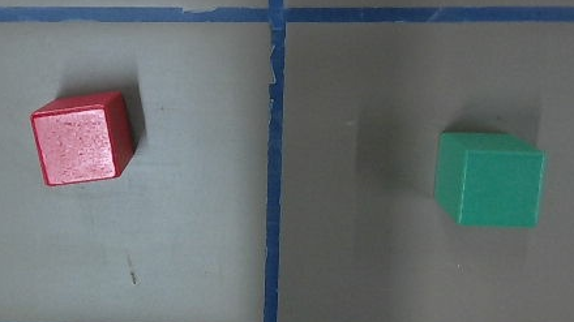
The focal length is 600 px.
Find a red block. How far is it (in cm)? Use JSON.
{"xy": [84, 140], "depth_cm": 37.5}
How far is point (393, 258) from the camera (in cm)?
43.9
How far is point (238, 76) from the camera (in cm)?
41.4
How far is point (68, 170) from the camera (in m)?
0.380
